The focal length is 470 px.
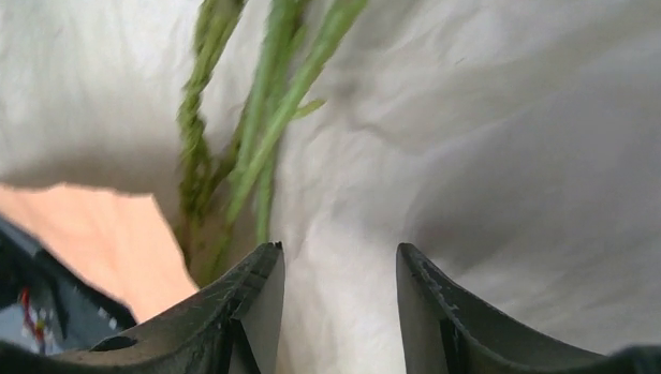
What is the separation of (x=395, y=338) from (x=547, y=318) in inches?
2.39

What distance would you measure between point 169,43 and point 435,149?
0.130 metres

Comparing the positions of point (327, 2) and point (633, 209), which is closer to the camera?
point (633, 209)

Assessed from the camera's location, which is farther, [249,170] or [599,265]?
[249,170]

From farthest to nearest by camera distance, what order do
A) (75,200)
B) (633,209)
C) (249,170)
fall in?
(75,200) → (249,170) → (633,209)

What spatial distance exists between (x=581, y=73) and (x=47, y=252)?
47.1 centimetres

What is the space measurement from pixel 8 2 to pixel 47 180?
0.129 m

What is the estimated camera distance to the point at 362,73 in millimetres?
142

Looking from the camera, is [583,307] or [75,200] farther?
[75,200]

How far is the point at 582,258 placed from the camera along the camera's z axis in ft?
0.391

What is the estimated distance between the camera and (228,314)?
9.1 cm

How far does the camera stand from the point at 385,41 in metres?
0.134

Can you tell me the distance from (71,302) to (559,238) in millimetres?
438

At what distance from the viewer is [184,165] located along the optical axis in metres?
0.196

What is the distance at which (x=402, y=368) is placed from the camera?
17.7 cm

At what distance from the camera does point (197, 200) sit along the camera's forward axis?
209 millimetres

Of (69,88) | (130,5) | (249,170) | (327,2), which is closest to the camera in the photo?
(327,2)

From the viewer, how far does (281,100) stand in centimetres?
15.6

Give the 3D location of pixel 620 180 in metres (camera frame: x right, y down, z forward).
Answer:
(0.069, -0.002, 0.107)

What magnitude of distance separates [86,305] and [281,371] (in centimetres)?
25.3

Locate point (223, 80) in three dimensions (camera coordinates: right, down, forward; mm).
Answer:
(-42, -42, 186)

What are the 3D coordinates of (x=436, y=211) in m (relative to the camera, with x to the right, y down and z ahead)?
(0.033, 0.008, 0.144)

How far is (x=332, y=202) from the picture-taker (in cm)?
16.9
